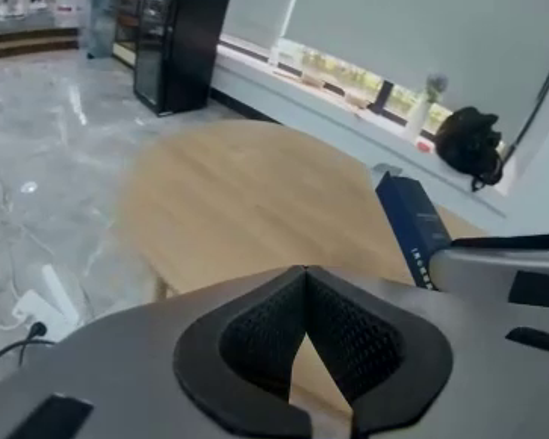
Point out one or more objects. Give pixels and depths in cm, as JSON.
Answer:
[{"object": "carton", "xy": [415, 221], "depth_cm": 15.1}, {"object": "black cabinet", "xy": [185, 21], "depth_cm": 89.2}]

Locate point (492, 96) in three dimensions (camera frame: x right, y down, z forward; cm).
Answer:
(122.1, -60.9, 81.0)

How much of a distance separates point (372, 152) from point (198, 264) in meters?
1.220

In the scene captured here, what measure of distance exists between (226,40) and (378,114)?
1.439 m

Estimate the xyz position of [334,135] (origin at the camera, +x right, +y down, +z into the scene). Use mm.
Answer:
(361, -493, 1262)

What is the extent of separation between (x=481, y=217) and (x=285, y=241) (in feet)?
4.504

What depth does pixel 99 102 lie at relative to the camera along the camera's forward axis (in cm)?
114.3

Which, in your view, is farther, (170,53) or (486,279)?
(170,53)

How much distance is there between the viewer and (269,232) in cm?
30.6

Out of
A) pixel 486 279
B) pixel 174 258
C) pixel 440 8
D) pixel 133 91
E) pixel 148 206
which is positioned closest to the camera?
pixel 486 279

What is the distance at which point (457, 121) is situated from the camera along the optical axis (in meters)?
0.895

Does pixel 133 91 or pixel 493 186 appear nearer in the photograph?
pixel 493 186

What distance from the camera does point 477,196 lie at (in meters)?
0.990

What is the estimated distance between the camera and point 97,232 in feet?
2.219

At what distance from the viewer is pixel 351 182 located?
0.449 meters

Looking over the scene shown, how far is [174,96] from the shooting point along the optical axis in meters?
1.205

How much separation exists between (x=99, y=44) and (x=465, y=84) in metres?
3.072

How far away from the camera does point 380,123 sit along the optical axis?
44.62 inches
